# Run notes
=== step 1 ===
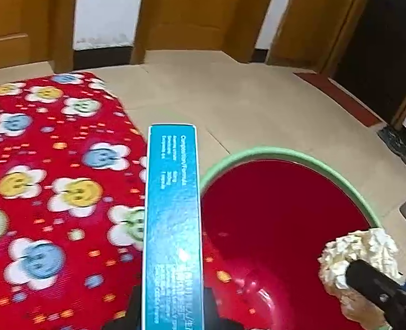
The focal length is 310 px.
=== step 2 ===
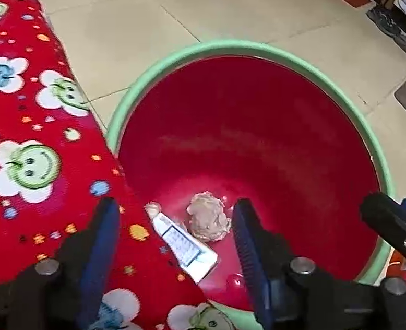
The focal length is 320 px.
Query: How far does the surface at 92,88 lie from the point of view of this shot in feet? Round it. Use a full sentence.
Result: The photo places the surface at 92,88 at a depth of 3 feet.
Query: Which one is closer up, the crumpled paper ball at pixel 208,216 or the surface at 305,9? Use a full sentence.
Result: From the camera's viewpoint, the closer of the crumpled paper ball at pixel 208,216 and the surface at 305,9 is the crumpled paper ball at pixel 208,216.
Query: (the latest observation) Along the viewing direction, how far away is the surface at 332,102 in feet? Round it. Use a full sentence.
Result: The distance from the camera to the surface at 332,102 comes out to 1 foot.
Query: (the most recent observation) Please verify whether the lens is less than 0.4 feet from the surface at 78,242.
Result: yes
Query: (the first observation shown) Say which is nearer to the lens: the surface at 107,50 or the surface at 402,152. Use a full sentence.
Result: The nearer to the camera, of the surface at 107,50 and the surface at 402,152, is the surface at 107,50.
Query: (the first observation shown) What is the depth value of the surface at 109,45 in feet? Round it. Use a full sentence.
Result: The surface at 109,45 appears at a camera distance of 5 feet.
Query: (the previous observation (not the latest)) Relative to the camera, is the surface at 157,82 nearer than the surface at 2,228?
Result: no
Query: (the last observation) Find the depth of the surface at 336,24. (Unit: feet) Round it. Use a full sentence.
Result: Looking through the camera, the surface at 336,24 is about 5 feet away.
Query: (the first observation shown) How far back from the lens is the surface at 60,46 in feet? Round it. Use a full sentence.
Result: The range from the camera to the surface at 60,46 is 5 feet.
